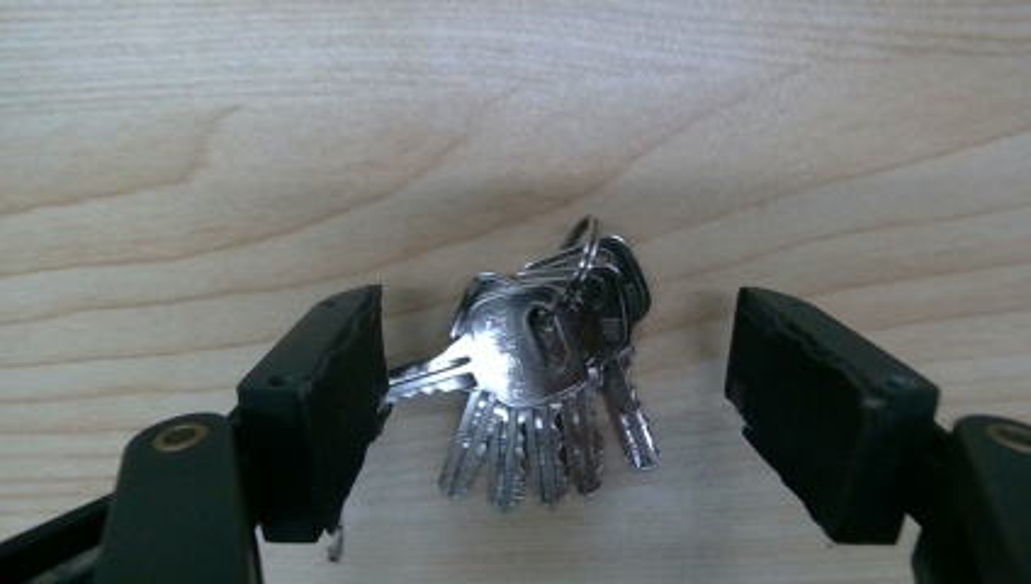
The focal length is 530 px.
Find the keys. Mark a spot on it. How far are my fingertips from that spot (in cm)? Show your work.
Where the fingertips would meet: at (556, 332), depth ≈ 11.2 cm
Keys: at (543, 371), depth ≈ 10.4 cm
Forward = object depth - fingertip depth = 10.4 - 11.2 = -0.8 cm
Right of the fingertips ≈ -0.3 cm
Down from the fingertips ≈ 0.7 cm
Distance = sqrt(forward^2 + right^2 + down^2) = sqrt((-0.8)^2 + (-0.3)^2 + 0.7^2) = 1.1 cm
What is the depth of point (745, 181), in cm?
10.2
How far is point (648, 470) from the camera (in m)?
0.115
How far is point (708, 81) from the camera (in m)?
0.098
